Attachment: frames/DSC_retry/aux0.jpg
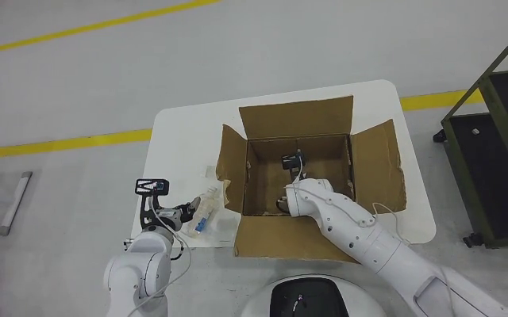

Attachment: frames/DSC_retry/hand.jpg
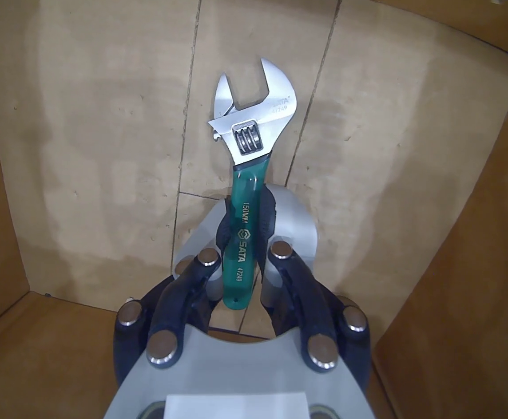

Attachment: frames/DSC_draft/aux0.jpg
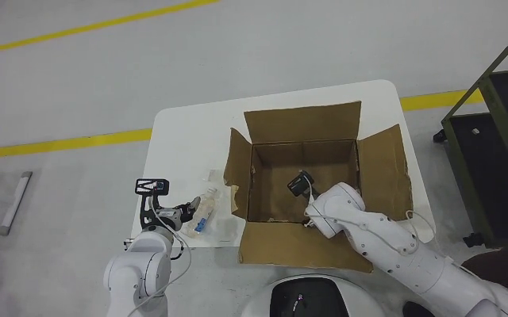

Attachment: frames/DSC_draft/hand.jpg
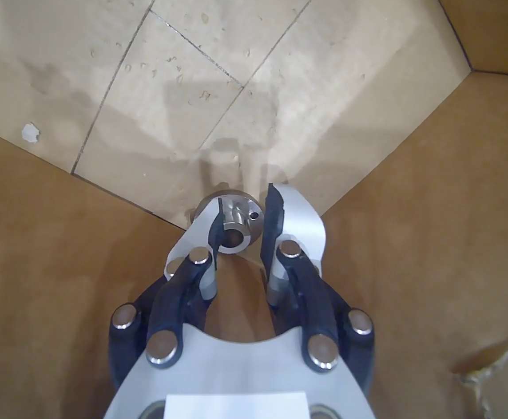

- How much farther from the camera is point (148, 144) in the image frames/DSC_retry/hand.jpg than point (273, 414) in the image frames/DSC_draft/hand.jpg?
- 6.3 centimeters.
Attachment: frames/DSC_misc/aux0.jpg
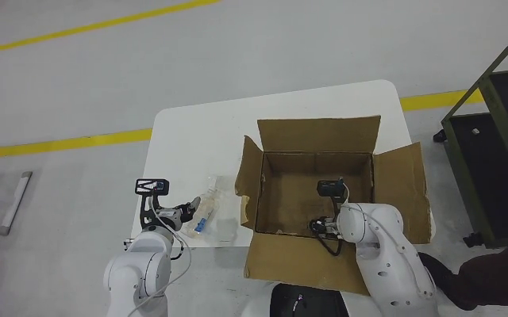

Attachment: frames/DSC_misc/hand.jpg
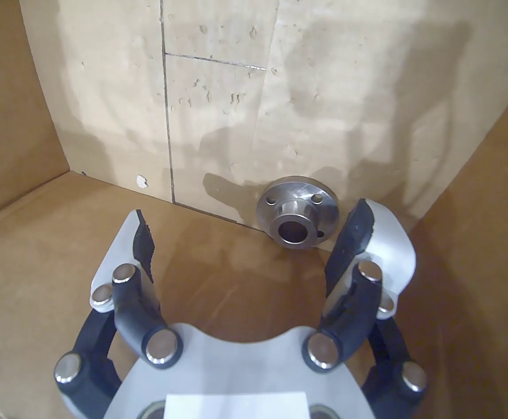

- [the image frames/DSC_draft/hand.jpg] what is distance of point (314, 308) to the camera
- 7.0 centimeters.
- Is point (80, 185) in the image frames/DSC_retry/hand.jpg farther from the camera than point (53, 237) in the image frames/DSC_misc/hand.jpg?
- No.
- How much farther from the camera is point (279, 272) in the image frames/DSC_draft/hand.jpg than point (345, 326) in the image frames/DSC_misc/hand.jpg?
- 2.3 centimeters.
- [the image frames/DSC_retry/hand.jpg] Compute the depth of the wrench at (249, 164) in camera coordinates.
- 11.0 centimeters.
